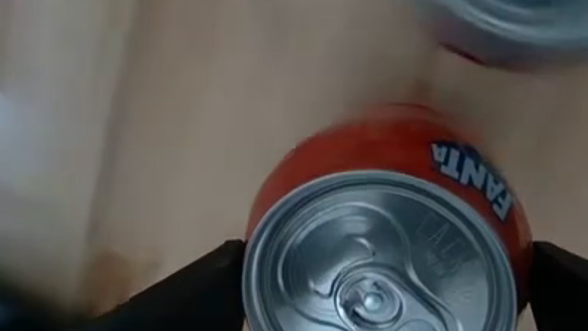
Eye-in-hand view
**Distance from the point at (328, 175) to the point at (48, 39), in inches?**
My estimate is 8.5 in.

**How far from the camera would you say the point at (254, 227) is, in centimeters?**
9.4 cm.

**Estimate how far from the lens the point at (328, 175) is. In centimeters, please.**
Looks like 8.9 cm.

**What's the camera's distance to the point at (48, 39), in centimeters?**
It's about 25.1 cm away.

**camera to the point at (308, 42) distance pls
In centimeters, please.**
Its depth is about 20.6 cm.

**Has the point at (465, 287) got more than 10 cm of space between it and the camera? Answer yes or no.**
no

